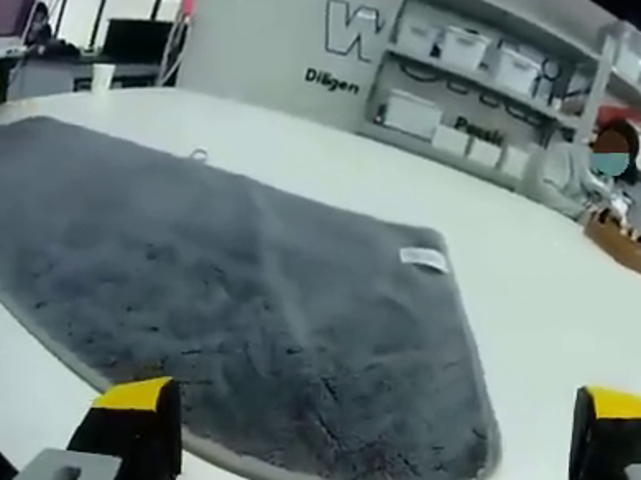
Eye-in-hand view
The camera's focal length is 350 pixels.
The white table @ 577,314 has a depth from the camera of 1.1ft.
From the viewpoint, the surface at 485,55 is farther than the surface at 183,152 by approximately 4.9ft.
The camera's distance to the surface at 247,421 comes out to 0.5ft.
The camera depth at the surface at 387,22 is 7.7ft.
The surface at 247,84 has a depth from the camera of 9.0ft.
Comparing the surface at 393,30 and the surface at 613,281, the more distant object is the surface at 393,30.
